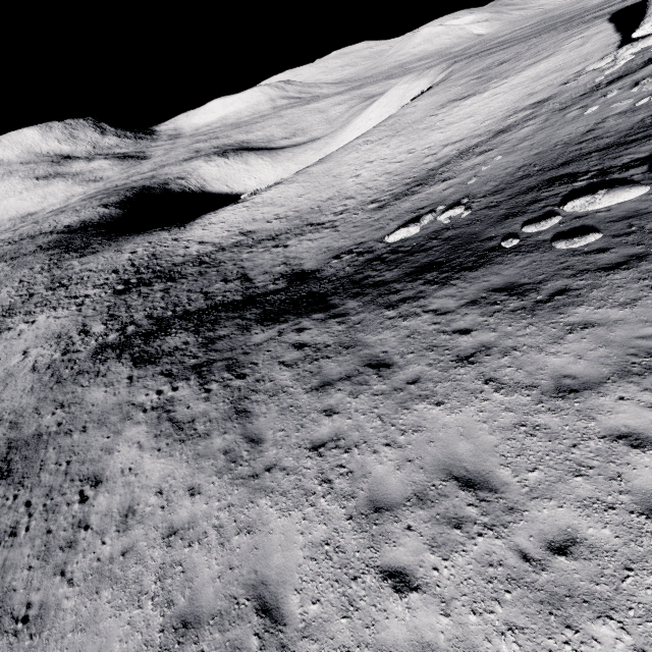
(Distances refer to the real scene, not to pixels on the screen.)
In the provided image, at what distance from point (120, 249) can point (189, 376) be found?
42253 millimetres

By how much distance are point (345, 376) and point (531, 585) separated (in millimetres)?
6017

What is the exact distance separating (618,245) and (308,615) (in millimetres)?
10907

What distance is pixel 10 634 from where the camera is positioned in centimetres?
770

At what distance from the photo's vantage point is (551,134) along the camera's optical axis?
19344 millimetres

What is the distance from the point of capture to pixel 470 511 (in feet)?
17.4

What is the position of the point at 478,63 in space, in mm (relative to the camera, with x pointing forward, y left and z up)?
(49156, -22965, 39555)

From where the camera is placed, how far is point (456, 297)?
1005 cm

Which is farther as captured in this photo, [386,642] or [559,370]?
[559,370]

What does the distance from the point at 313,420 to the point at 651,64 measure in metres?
28.7

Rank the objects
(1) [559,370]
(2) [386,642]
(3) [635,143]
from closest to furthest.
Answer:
(2) [386,642] < (1) [559,370] < (3) [635,143]

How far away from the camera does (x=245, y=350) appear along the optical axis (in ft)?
47.6

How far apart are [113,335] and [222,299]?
8575 mm

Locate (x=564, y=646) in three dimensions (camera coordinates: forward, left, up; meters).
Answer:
(3.80, -2.79, -3.74)

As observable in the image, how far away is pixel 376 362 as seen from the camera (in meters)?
9.48

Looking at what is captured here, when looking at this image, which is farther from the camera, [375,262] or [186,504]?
[375,262]

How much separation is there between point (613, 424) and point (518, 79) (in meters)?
41.6

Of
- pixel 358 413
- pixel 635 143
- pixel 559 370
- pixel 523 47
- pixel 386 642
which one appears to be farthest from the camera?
pixel 523 47

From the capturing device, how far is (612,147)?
1385 centimetres

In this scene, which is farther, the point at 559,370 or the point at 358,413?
the point at 358,413

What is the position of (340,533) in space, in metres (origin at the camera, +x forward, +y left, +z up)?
(6.05, -0.27, -3.85)

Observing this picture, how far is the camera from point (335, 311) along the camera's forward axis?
539 inches

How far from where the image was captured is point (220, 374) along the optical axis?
13.5 meters
